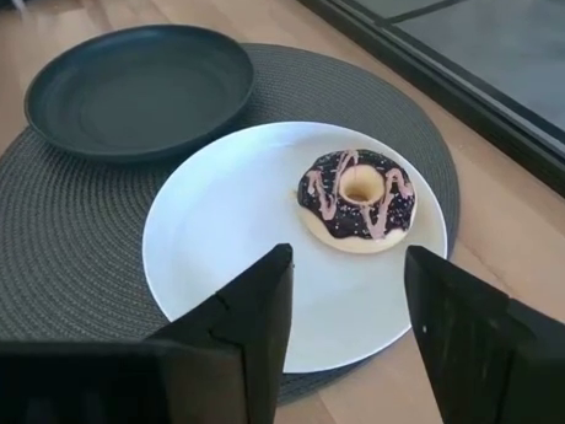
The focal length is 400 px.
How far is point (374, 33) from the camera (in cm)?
41.7
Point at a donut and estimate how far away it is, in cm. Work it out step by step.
Position in the image: (356, 192)
Edge pixels: (297, 200), (415, 200)
Apparent span = 415 − 297 = 118 px
Physical span ≈ 7.6 cm
Depth = focal length × physical span / apparent span = 400 × 7.6 / 118 = 25.8 cm
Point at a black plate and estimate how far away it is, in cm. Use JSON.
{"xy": [138, 96], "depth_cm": 36.1}
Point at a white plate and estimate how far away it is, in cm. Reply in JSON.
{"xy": [222, 216], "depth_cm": 27.8}
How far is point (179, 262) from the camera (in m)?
0.252
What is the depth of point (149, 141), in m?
0.324
